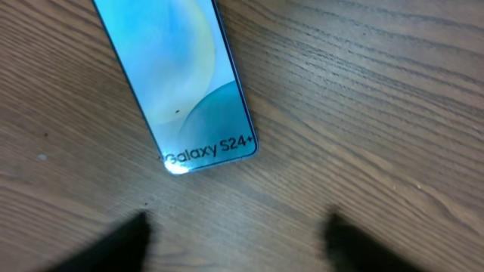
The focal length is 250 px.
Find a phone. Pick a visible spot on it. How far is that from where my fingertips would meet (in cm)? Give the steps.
Where the fingertips would meet: at (240, 223), depth: about 9.5 cm
Phone: at (167, 32), depth: about 15.6 cm
Forward = object depth - fingertip depth = 15.6 - 9.5 = 6.1 cm
Right of the fingertips: about -4.7 cm
Down from the fingertips: about -10.0 cm
Straight-line distance = sqrt(forward^2 + right^2 + down^2) = sqrt(6.1^2 + (-4.7)^2 + (-10.0)^2) = 12.6 cm
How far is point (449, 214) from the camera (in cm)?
20.7
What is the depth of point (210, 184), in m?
0.205
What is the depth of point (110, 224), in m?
0.225
